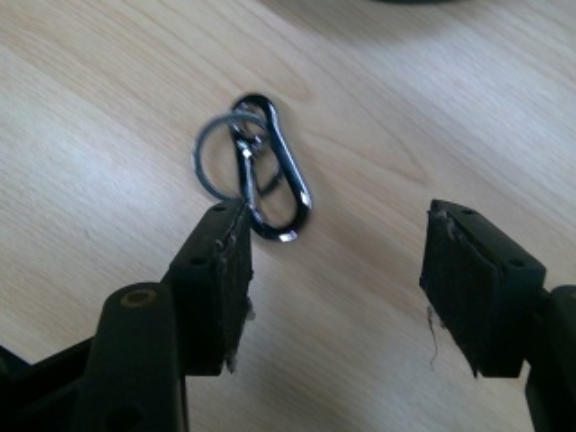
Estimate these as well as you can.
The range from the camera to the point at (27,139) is 5.5 inches.
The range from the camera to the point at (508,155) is 5.0 inches.
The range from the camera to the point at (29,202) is 5.5 inches.
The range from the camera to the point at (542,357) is 2.6 inches.
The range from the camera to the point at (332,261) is 5.3 inches.
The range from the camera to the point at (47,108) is 5.4 inches.
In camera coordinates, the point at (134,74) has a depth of 5.3 inches.
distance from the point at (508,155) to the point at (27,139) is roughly 6.5 inches
